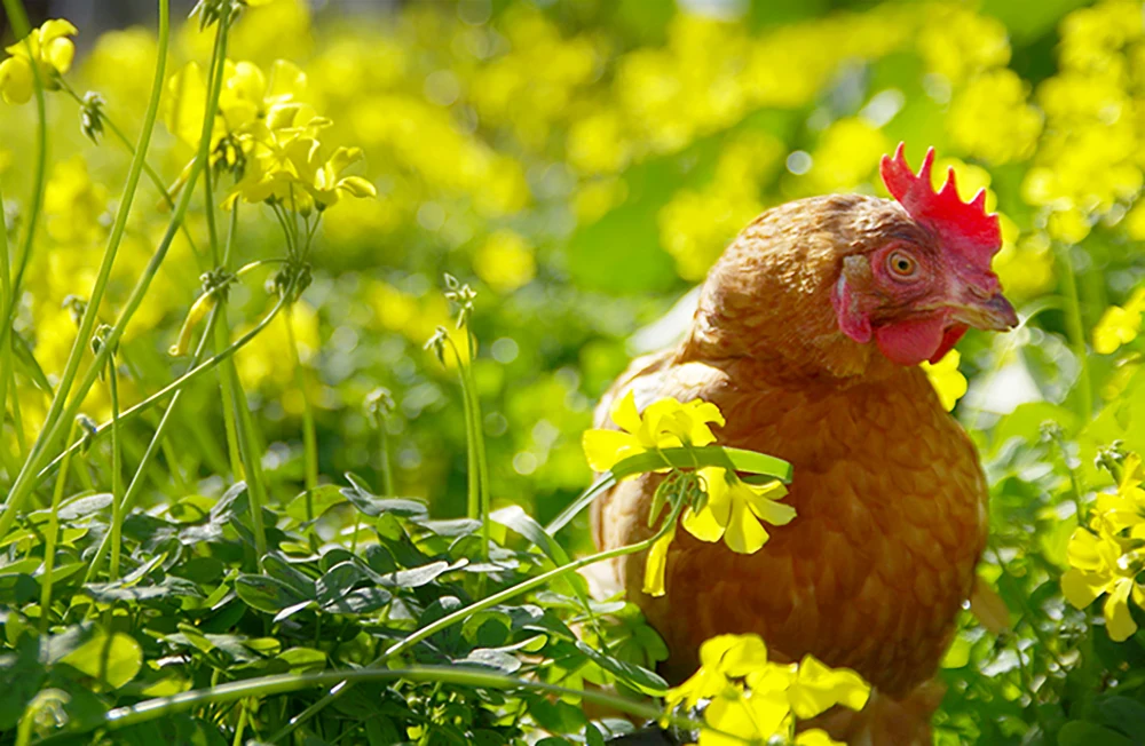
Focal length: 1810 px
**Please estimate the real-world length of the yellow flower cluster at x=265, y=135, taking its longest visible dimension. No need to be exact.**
about 6 centimeters

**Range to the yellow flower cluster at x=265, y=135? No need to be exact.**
about 47 centimeters

